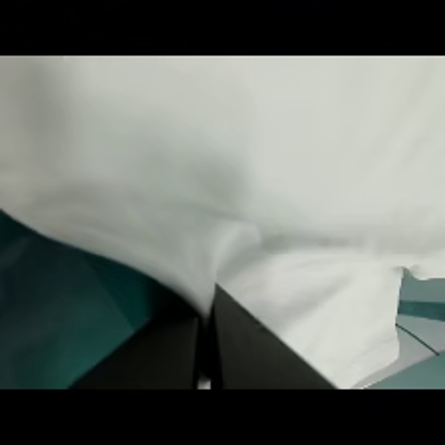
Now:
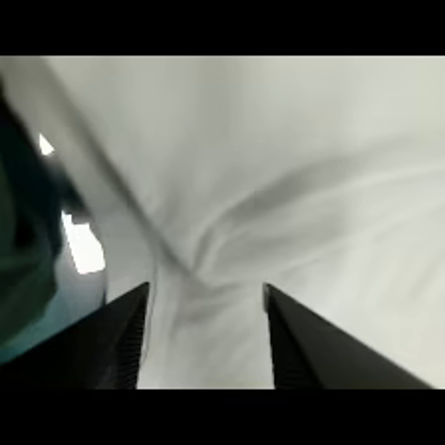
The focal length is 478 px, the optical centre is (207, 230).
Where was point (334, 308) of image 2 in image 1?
out of view
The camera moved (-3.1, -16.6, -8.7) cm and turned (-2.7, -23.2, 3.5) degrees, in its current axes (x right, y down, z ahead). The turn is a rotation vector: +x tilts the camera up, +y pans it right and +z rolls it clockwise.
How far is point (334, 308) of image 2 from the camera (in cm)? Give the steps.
Match in image 1: out of view, so can't triangulate
Depth ≈ 28.3 cm
